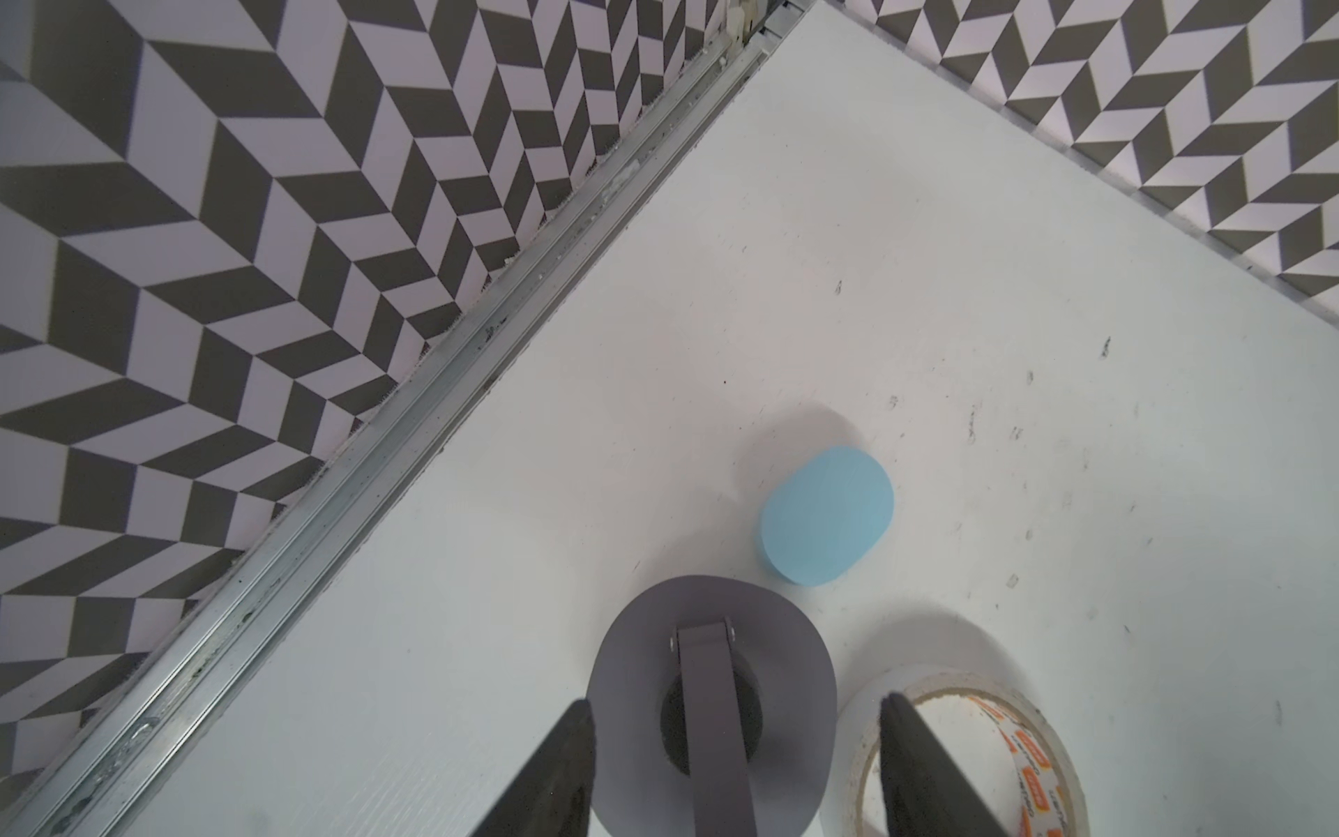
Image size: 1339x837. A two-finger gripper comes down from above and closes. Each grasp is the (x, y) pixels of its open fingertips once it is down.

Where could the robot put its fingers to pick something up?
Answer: [[767, 462], [862, 584]]

